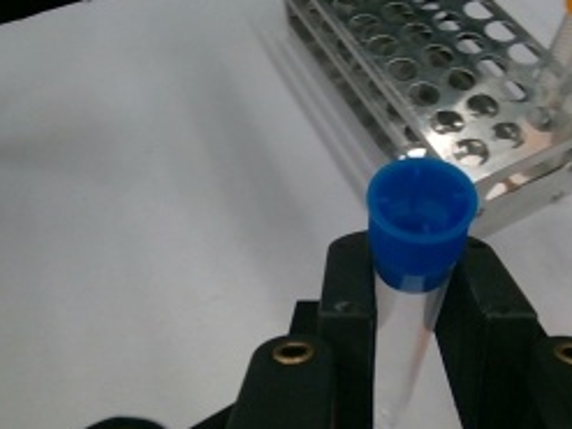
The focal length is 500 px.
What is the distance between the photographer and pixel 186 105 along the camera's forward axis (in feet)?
1.316

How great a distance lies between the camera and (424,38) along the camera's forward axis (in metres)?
0.305

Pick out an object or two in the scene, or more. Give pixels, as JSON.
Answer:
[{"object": "blue cap", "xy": [422, 223]}]

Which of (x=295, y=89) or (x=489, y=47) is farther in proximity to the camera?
(x=295, y=89)

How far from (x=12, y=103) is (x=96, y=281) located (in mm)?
186

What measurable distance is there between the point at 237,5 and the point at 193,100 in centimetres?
11.6

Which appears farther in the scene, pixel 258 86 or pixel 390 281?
pixel 258 86

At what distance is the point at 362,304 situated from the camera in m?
0.074

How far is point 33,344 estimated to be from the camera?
310 mm

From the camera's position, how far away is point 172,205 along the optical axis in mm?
351

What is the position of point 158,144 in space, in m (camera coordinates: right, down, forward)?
(-0.090, -0.050, 0.382)

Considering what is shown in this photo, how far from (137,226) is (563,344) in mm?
311

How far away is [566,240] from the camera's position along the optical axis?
295 millimetres

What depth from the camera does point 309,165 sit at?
13.93 inches

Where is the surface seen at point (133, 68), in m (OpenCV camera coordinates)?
(-0.121, -0.118, 0.431)

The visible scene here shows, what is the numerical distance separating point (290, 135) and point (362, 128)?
5.2 centimetres

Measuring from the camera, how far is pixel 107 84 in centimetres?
42.4

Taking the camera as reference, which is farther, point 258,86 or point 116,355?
point 258,86
